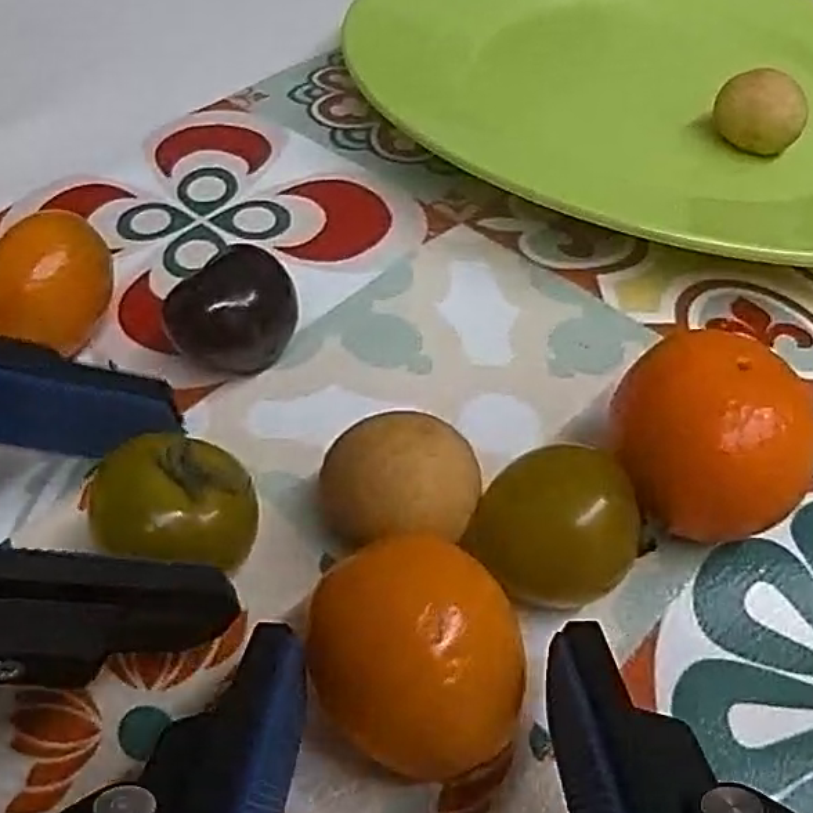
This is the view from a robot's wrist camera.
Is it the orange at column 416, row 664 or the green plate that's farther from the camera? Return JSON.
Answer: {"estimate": "green plate"}
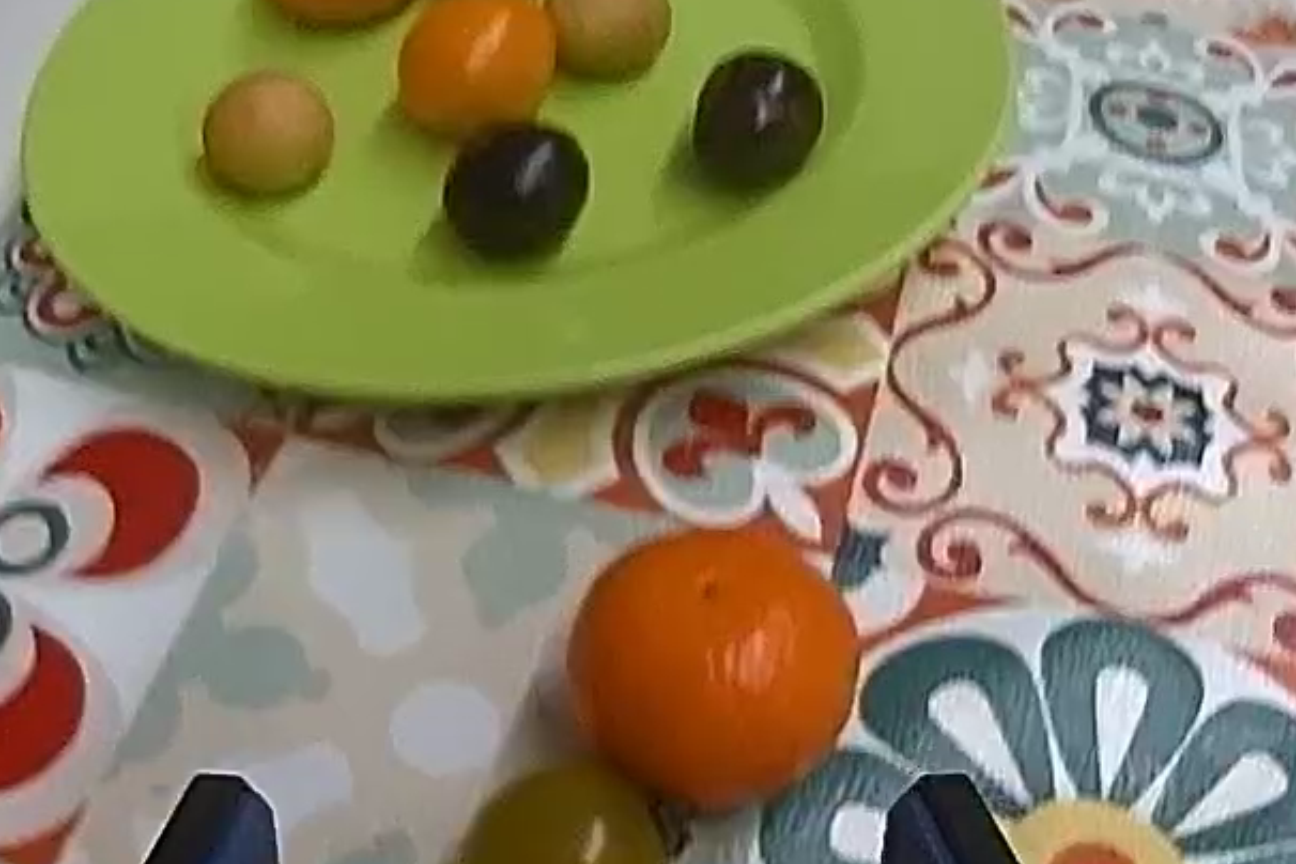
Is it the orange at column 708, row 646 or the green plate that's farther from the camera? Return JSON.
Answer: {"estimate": "green plate"}
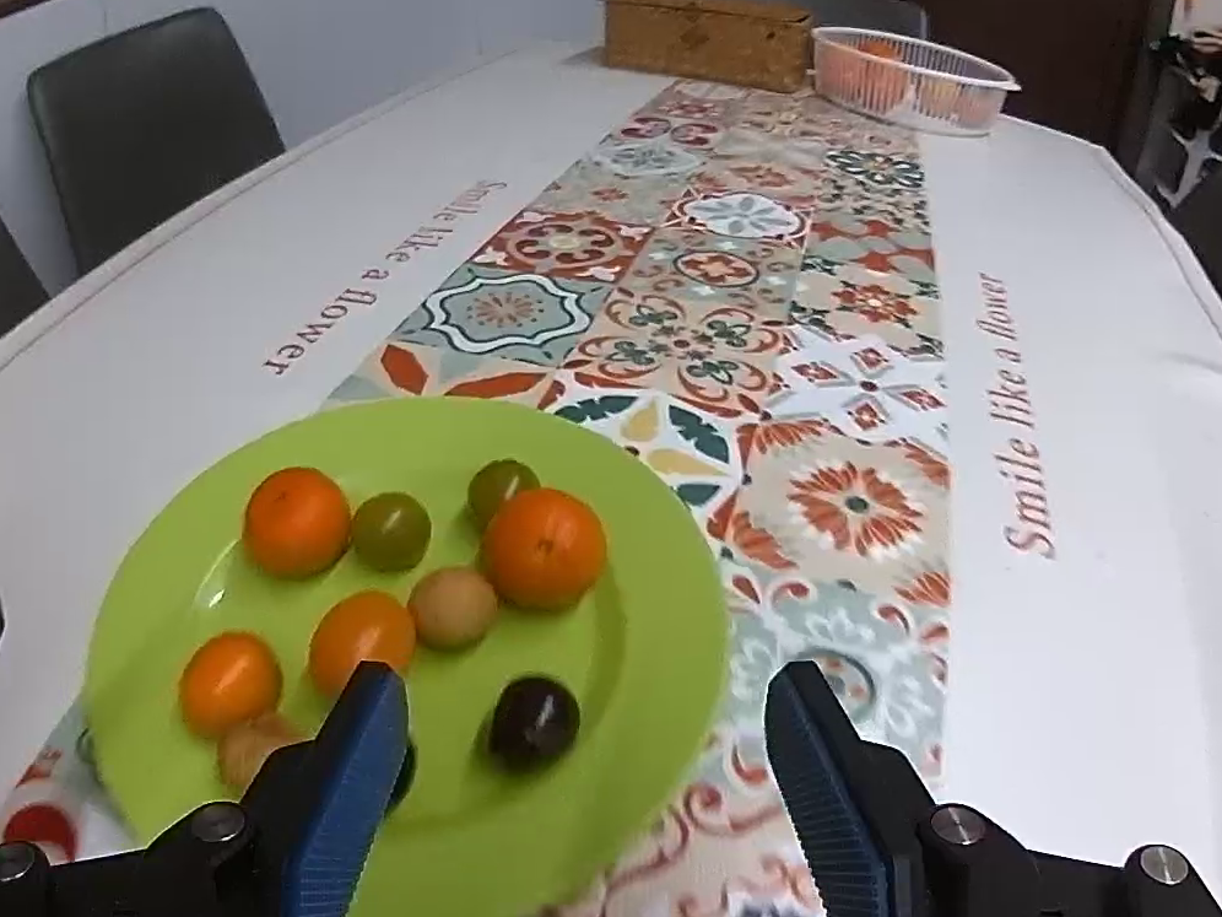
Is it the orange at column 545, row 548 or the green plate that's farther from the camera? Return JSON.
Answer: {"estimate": "orange"}
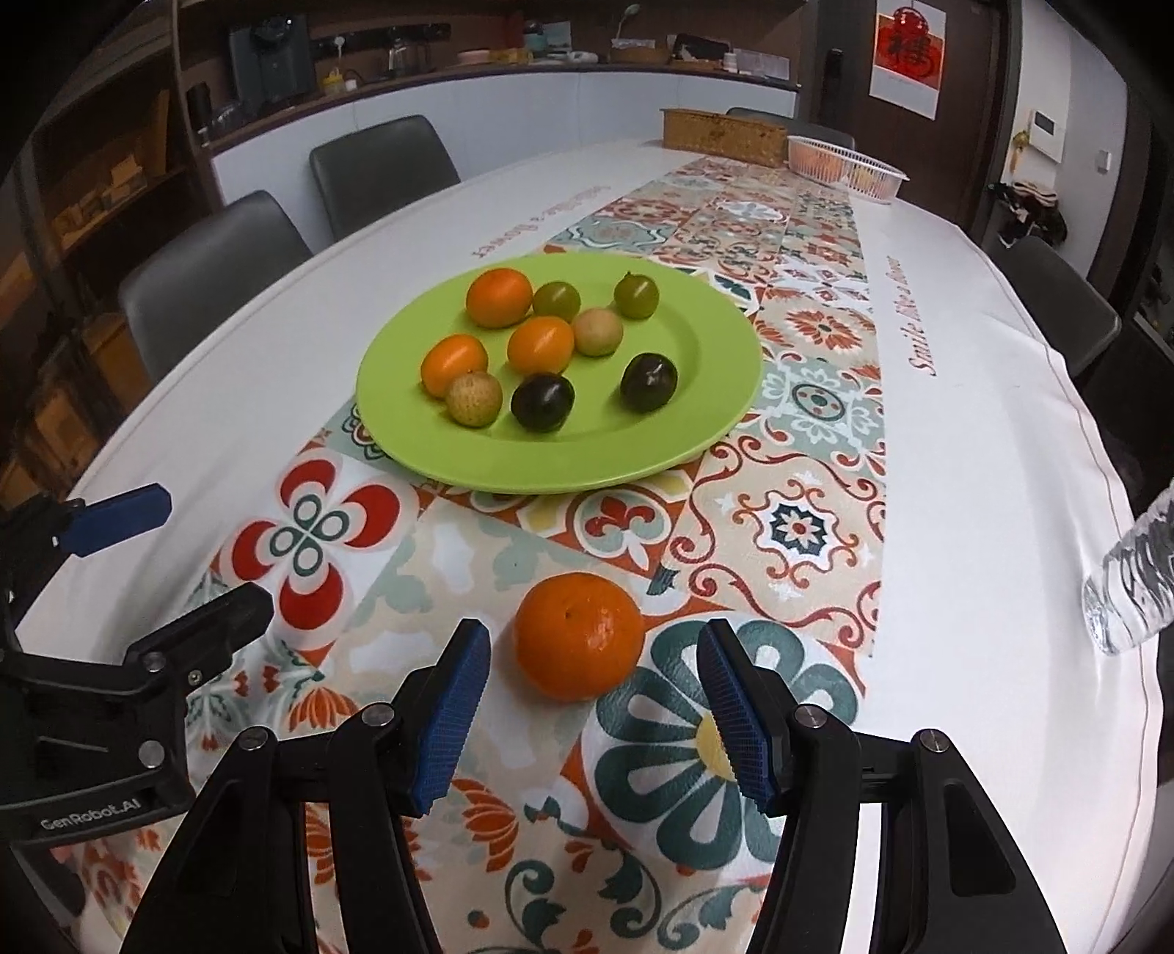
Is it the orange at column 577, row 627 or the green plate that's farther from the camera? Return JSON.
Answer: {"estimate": "green plate"}
